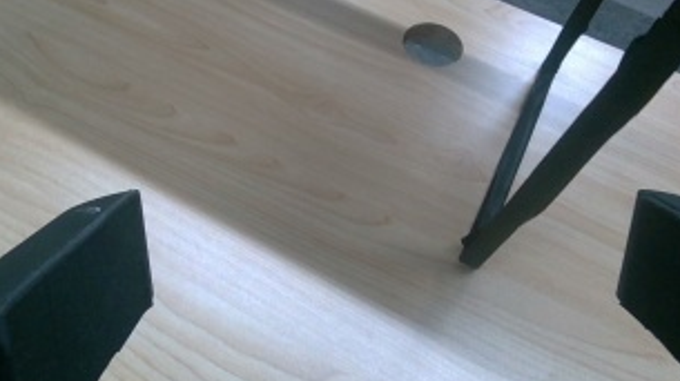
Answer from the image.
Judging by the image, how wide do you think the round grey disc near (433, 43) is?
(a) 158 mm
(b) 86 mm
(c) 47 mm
c
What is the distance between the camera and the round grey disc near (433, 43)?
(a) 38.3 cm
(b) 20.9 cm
a
